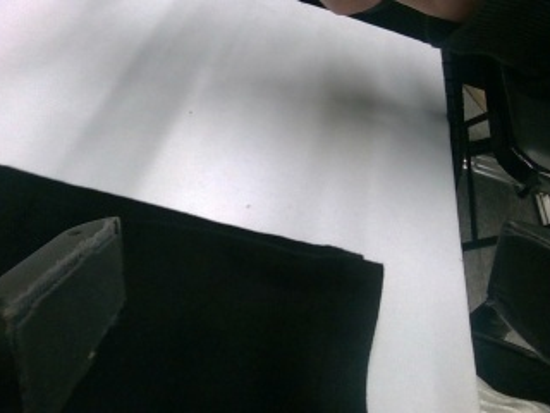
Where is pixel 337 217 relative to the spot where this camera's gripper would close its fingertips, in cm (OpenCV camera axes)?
(2.4, 0.0, 8.6)

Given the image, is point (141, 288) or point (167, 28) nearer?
point (141, 288)

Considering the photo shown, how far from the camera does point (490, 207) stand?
1221 millimetres

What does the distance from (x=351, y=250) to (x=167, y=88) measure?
0.143m

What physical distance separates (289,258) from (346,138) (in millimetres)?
97

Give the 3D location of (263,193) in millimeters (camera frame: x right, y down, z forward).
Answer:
(-6, -7, 197)

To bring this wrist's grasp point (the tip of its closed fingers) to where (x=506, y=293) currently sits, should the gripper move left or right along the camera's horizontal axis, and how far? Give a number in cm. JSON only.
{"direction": "right", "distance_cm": 4.4}

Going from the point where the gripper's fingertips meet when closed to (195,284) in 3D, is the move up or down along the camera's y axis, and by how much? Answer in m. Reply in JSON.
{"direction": "down", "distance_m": 0.027}

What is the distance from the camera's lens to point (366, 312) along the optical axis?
171mm

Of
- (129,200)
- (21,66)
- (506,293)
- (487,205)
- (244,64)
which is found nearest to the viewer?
(506,293)

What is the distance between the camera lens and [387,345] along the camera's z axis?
0.549ft

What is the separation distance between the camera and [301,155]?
0.712 ft

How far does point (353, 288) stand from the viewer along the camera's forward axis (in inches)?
6.90

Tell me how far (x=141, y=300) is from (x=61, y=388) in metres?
0.089

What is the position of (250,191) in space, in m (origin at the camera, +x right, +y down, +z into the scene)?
(-0.013, -0.008, 0.195)

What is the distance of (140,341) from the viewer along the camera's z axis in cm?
14.2

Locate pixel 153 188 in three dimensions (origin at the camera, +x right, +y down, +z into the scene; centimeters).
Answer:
(-6.0, -0.9, 18.3)

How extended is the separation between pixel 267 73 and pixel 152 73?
74 millimetres

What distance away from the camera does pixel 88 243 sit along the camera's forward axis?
7.3 centimetres

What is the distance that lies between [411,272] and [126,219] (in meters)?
0.142

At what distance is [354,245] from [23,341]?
159 millimetres

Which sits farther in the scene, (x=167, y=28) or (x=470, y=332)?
(x=167, y=28)

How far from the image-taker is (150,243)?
16.5 centimetres

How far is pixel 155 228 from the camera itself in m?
0.170

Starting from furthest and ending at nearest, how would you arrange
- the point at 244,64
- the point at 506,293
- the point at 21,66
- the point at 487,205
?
the point at 487,205 → the point at 244,64 → the point at 21,66 → the point at 506,293

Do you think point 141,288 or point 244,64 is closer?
point 141,288

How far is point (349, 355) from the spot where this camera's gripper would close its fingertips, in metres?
0.077
